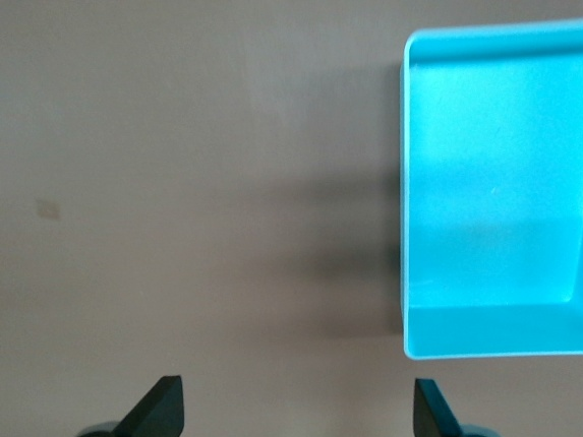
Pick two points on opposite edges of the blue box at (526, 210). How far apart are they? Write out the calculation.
Real size ≈ 32.0 cm
Edge pixels: (526, 24), (526, 354)
Apparent size = 354 - 24 = 330 px
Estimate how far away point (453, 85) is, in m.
0.430
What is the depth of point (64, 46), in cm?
43.5
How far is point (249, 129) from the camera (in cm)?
45.5
